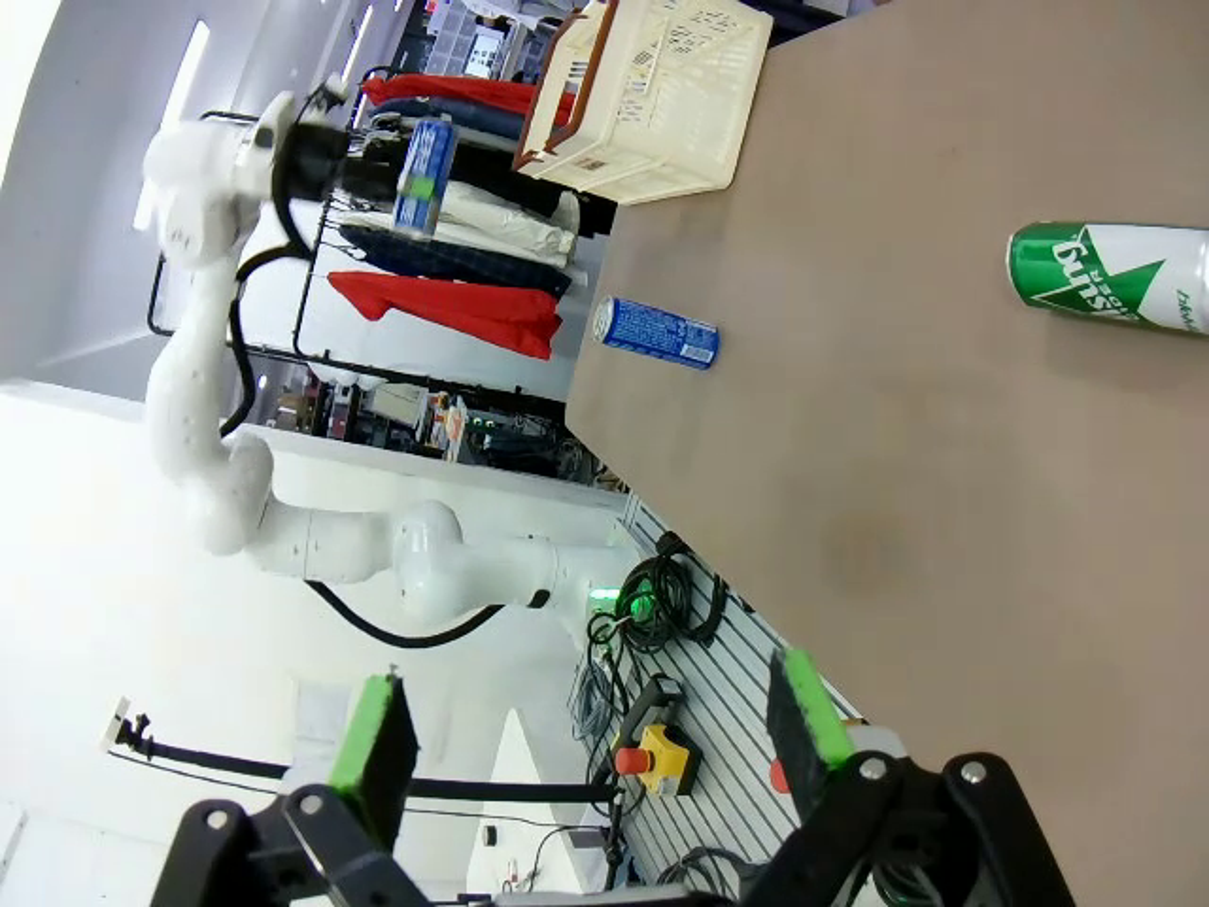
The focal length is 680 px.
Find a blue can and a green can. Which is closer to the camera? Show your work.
Blue can: pixel (628, 325), depth ≈ 69.5 cm
Green can: pixel (1126, 273), depth ≈ 25.2 cm
Depths: 25.2 < 69.5
Answer: green can
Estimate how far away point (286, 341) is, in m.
2.590
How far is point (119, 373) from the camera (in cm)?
287.2
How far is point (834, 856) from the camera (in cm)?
8.1
